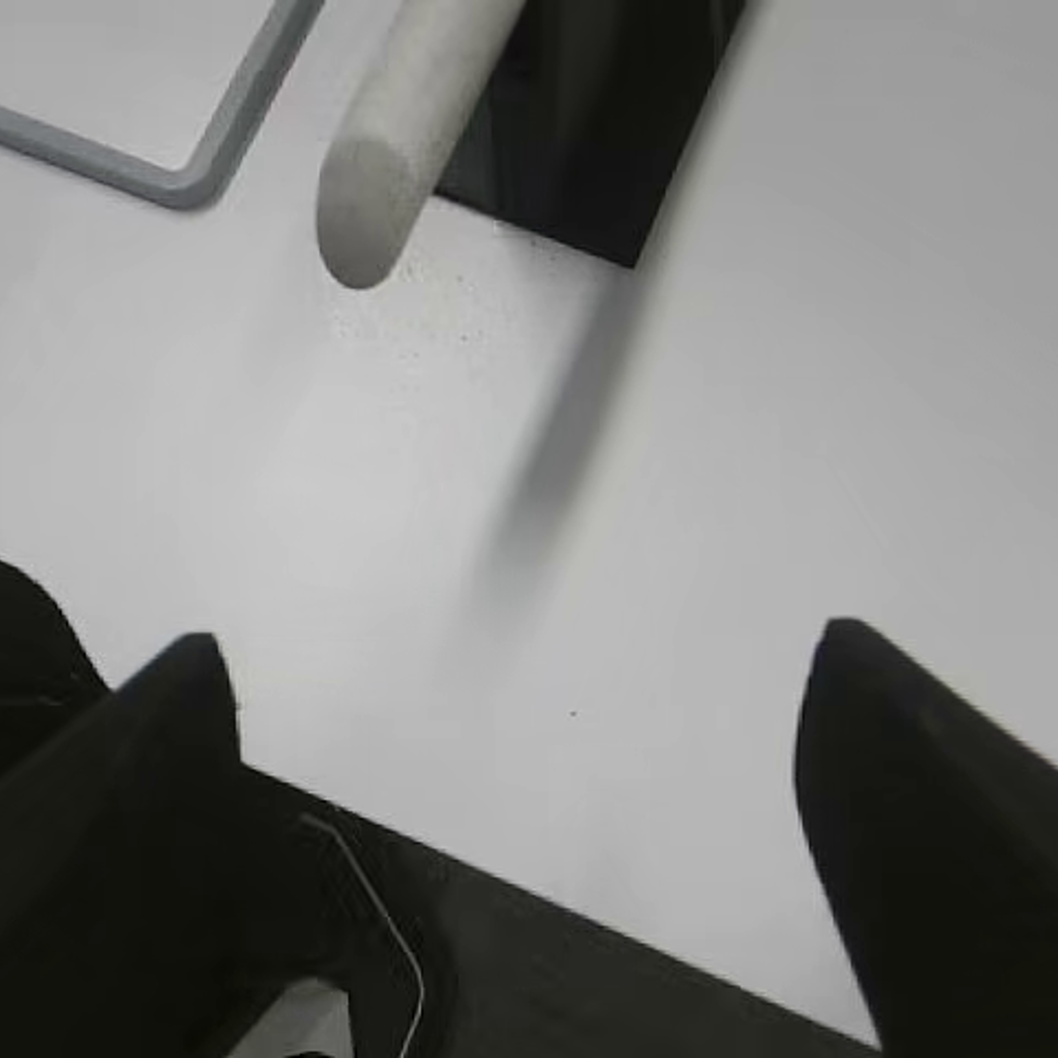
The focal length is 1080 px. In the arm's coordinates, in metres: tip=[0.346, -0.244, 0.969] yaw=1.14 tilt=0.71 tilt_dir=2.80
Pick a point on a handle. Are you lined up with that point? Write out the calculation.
Handle: pixel (404, 122)
Where the gripper would land if it went straight down: (565, 769)
Error right in the picture ≈ -0.018 m
Error up in the picture ≈ 0.093 m
Picture right, in the arm's axes = (cos(yaw), sin(yaw)) = (cos(1.14), sin(1.14)) = (0.418, 0.909)
Picture up, in the arm's axes = (-sin(yaw), cos(yaw)) = (-0.909, 0.418)
Move = error right * picture right + error up * picture up = -0.018 * (0.418, 0.909) + 0.093 * (-0.909, 0.418) = (-0.092, 0.023) m
Target = tip + move = (0.346, -0.244) + (-0.092, 0.023) = (0.254, -0.221) m
Length of the move = sqrt((-0.092)^2 + 0.023^2) = 0.095 m
Lined up (within 0.02 m)? 0.095 >= 0.02, so no
